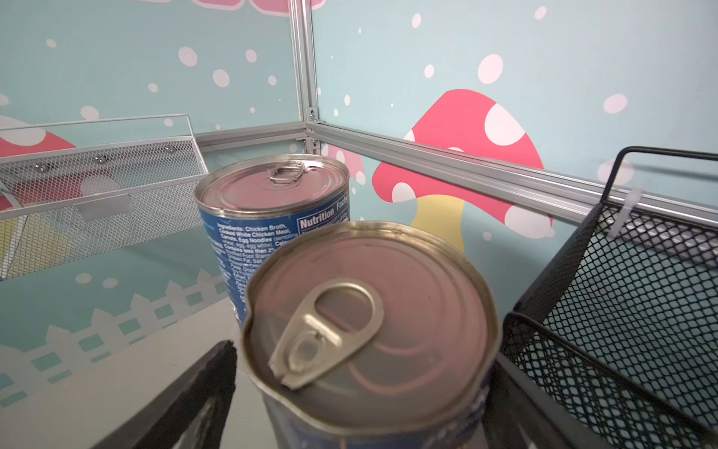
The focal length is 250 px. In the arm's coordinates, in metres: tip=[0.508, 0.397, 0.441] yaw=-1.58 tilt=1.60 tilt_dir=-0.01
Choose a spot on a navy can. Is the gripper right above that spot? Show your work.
Navy can: at (369, 323)
Where the gripper would land: (350, 358)
Error right in the image: about 0.005 m
Error up in the image: about -0.015 m (measured parallel to the ground, though from here the point appears above the landing spot)
Image right, in the arm's axes = (cos(yaw), sin(yaw)) = (cos(-1.58), sin(-1.58)) = (-0.009, -1.000)
Image up, in the arm's axes = (-sin(yaw), cos(yaw)) = (1.000, -0.009)
Move = error right * image right + error up * image up = 0.005 * (-0.009, -1.000) + (-0.015) * (1.000, -0.009) = (-0.015, -0.005) m
Goal = tip + move = (0.508, 0.397) + (-0.015, -0.005) = (0.493, 0.392) m
Distance to move = sqrt((-0.015)^2 + (-0.005)^2) = 0.016 m
Lined up (within 0.02 m)? 0.016 < 0.02, so yes
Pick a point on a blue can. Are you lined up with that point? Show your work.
Blue can: at (272, 202)
Where the gripper would land: (350, 358)
Error right in the image: about -0.036 m
Error up in the image: about 0.047 m
Image right, in the arm's axes = (cos(yaw), sin(yaw)) = (cos(-1.58), sin(-1.58)) = (-0.009, -1.000)
Image up, in the arm's axes = (-sin(yaw), cos(yaw)) = (1.000, -0.009)
Move = error right * image right + error up * image up = -0.036 * (-0.009, -1.000) + 0.047 * (1.000, -0.009) = (0.047, 0.036) m
Goal = tip + move = (0.508, 0.397) + (0.047, 0.036) = (0.555, 0.433) m
Distance to move = sqrt(0.047^2 + 0.036^2) = 0.059 m
Lined up (within 0.02 m)? 0.059 >= 0.02, so no
